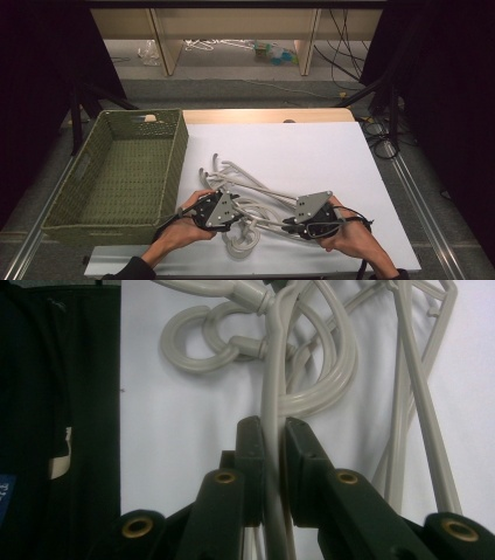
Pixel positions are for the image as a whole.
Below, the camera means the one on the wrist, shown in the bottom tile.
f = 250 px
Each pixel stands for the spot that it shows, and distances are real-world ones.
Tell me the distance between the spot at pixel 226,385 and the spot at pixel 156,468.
8.1 cm.
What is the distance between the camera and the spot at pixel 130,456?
17.3 cm.
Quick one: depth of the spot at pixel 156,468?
17.3 cm.
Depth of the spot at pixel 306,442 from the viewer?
8.6 cm.
